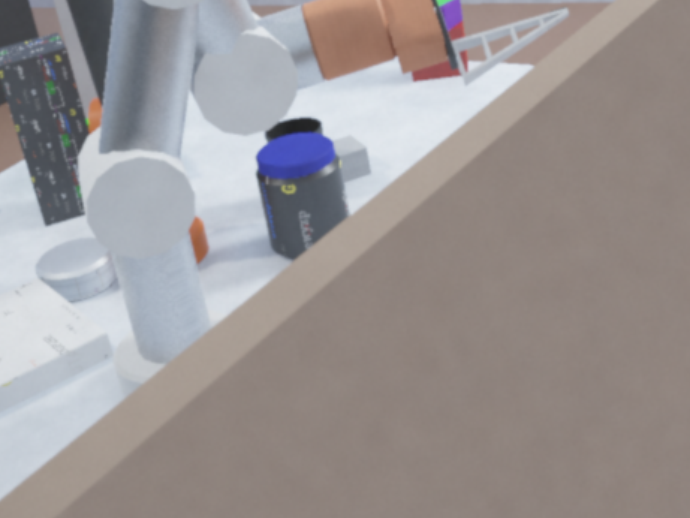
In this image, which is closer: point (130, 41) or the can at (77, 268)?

Point (130, 41)

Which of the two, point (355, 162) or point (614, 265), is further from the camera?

Point (355, 162)

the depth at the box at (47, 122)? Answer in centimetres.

About 138 centimetres

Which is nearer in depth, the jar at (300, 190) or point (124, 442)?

Point (124, 442)

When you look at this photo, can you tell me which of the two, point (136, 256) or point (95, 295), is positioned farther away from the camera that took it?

Point (95, 295)

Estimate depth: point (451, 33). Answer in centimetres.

About 161 centimetres

